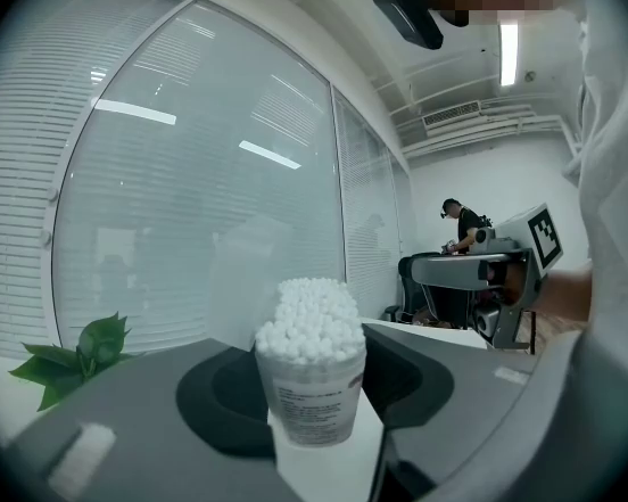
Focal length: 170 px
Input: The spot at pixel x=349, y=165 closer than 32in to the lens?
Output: no
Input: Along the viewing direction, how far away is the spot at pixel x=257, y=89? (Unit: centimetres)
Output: 53.4cm
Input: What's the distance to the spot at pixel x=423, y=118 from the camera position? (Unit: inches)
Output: 69.8in
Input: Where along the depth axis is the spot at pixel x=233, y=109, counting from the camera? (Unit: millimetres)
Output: 469mm
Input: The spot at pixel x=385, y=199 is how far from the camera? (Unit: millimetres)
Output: 1452mm
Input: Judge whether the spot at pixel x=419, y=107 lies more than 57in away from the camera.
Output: yes
